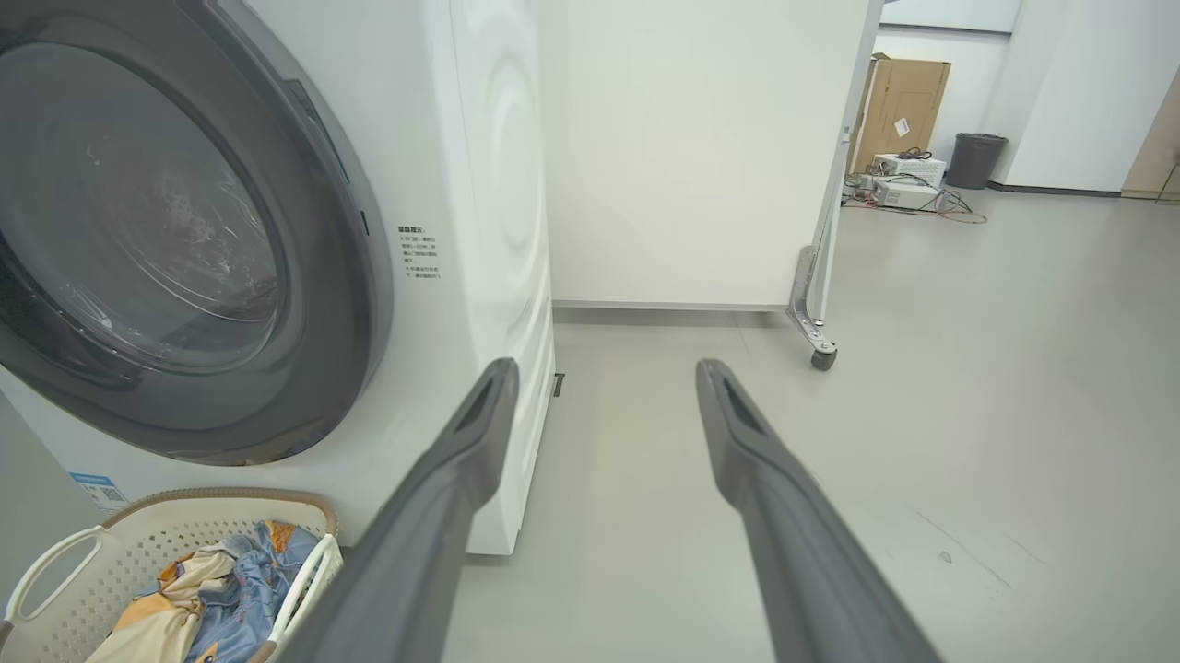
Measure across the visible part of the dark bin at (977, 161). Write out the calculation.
Physical size ≈ 22.3 cm
Edge pixels: (952, 155), (995, 166)
Size in the image = √((995 - 952)² + (166 - 155)²) = 44 px
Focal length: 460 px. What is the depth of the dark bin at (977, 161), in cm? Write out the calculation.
Distance from the camera = focal length × physical size / size in the image = 460 × 22.3 / 44 = 233.1 cm
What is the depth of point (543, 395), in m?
0.830
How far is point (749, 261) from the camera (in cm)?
104.2
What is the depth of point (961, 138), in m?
2.448
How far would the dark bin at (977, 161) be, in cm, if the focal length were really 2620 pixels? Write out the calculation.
Distance from the camera = focal length × physical size / size in the image = 2620 × 22.3 / 44 = 1327.9 cm
